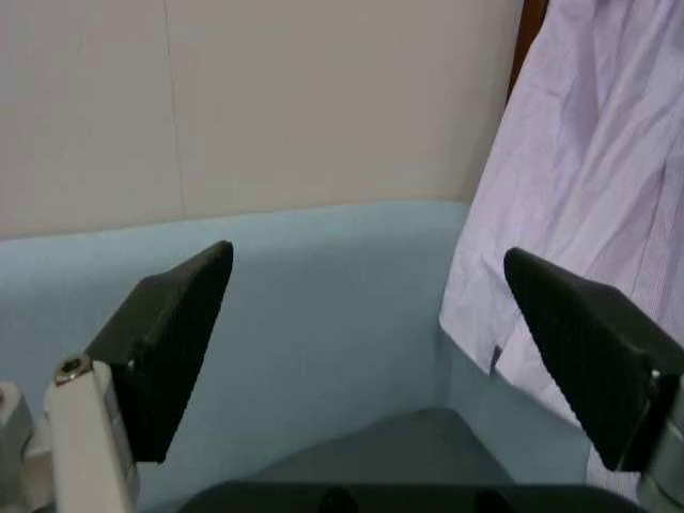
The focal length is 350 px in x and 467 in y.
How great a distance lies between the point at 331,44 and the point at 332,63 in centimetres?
2.5

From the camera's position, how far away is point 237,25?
1.891ft

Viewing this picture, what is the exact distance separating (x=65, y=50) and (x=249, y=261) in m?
0.358

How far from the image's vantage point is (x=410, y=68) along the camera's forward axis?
0.717 metres

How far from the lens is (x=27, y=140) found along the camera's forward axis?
0.522m

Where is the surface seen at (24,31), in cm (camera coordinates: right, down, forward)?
(-44.1, -23.8, 48.0)

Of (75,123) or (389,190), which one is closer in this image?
(75,123)

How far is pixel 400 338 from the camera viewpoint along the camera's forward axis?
79.0cm

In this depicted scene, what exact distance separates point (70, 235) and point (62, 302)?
0.092 meters

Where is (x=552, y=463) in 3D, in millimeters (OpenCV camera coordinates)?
(383, 276, 616)

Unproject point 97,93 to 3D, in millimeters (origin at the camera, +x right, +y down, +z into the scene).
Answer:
(-377, -194, 535)

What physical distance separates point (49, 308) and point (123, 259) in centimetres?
11.3

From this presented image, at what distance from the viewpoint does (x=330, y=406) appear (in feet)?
2.544

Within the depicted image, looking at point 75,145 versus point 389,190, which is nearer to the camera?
point 75,145

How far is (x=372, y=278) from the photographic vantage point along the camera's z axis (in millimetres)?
725

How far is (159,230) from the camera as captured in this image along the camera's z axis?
61.1cm

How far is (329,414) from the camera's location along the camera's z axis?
0.781 metres

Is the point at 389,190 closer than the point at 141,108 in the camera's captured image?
No

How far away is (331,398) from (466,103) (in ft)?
1.926

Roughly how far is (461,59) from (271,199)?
0.469m

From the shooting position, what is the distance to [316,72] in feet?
2.131
